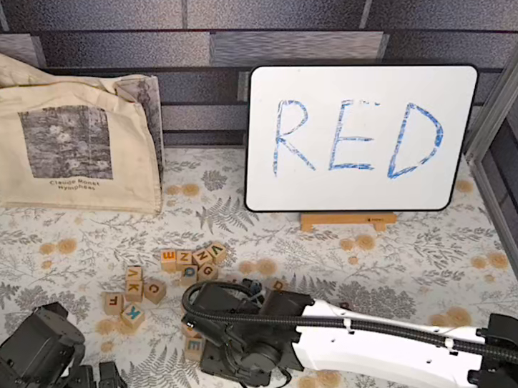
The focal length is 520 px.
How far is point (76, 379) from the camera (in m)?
0.61
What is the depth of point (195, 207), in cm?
113.0
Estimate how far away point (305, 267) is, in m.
1.04
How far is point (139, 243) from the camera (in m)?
1.07
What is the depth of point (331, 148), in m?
1.00
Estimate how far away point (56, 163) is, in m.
1.04
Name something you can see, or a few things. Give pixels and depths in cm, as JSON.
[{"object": "whiteboard with RED", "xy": [368, 136], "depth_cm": 98.4}, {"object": "beige canvas tote bag", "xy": [40, 137], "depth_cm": 100.8}, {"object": "wooden whiteboard stand", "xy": [308, 221], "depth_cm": 106.8}]
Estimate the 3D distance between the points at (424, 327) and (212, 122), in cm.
80.9
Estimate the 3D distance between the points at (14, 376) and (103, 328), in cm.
46.1
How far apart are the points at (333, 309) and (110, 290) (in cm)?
54.3
